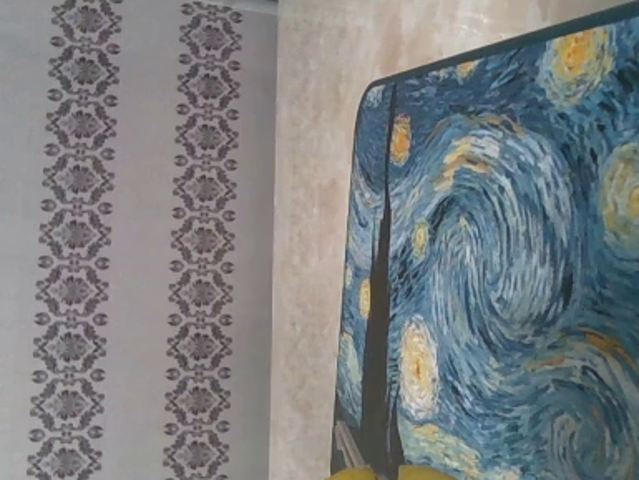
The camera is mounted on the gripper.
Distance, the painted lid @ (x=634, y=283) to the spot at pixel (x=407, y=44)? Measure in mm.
307 millimeters
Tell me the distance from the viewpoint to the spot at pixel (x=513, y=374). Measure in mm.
102 millimeters
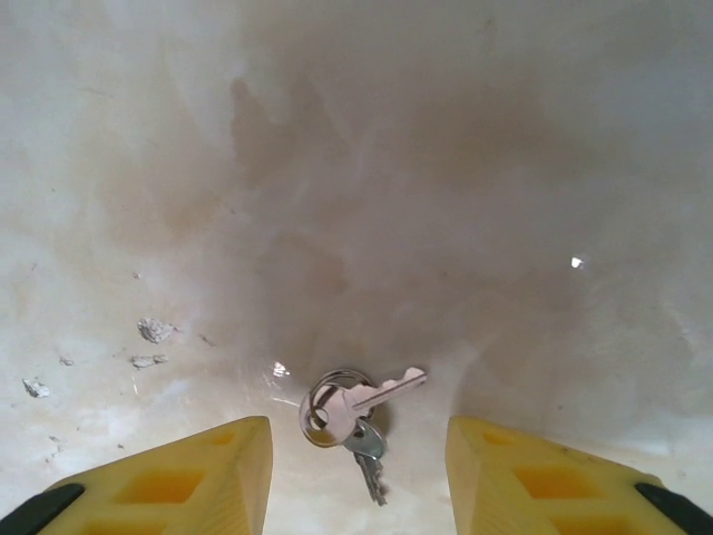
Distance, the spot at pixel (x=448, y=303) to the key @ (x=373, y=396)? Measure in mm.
28 millimeters
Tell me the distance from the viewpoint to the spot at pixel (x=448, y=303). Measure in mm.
86 millimeters
